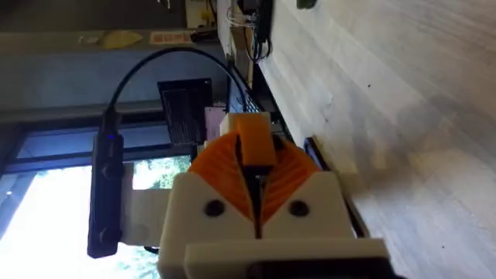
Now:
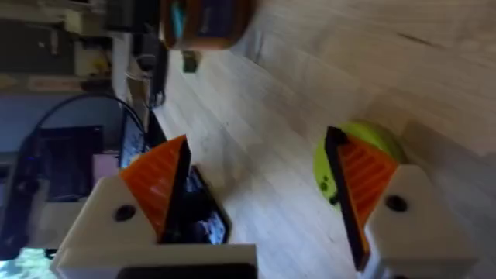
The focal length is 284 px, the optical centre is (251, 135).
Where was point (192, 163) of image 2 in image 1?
[306, 134]
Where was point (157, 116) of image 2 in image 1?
[263, 70]
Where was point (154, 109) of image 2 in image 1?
[259, 62]
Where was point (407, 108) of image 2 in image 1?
out of view
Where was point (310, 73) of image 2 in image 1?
out of view
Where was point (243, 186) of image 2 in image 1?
[394, 185]
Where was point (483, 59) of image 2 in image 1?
out of view
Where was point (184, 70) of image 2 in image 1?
[299, 5]
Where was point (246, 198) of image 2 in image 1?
[397, 205]
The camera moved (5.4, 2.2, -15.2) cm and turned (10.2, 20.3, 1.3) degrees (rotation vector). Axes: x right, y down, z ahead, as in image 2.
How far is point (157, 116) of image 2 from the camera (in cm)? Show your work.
Same point in image 1: (263, 70)
Lens distortion: small
Corrected for the turn = (263, 70) rotated by (-10.2, -20.3, -1.3) degrees = (159, 121)
Shift in y = 121 - 116 = 5 px, too small to triangulate
Estimated depth ~ 98.4 cm
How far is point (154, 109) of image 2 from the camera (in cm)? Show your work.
Same point in image 1: (259, 62)
Lens distortion: small
Corrected for the turn = (259, 62) rotated by (-10.2, -20.3, -1.3) degrees = (155, 113)
Shift in y = 113 - 109 = 4 px, too small to triangulate
Estimated depth ~ 100.7 cm
